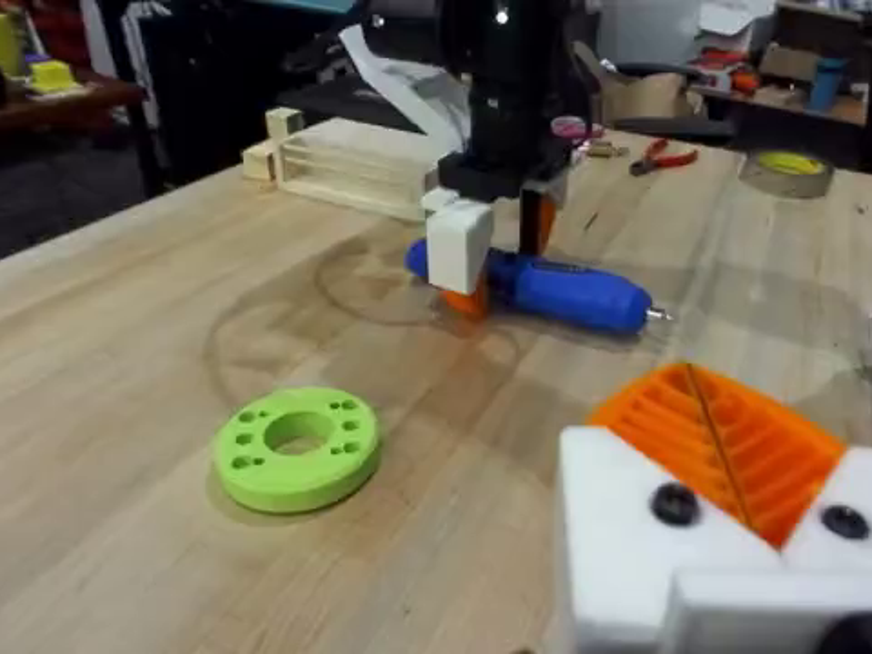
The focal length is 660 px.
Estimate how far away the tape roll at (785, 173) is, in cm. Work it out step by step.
True size ~ 10.4 cm
Edge pixels: (743, 167), (831, 181)
Apparent size = sqrt((831 - 743)**2 + (181 - 167)**2) = 89 px
Depth = focal length * true size / apparent size = 660 * 10.4 / 89 = 77.1 cm
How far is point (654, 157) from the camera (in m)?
0.866
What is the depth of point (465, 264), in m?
0.451
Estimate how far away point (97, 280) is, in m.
0.541
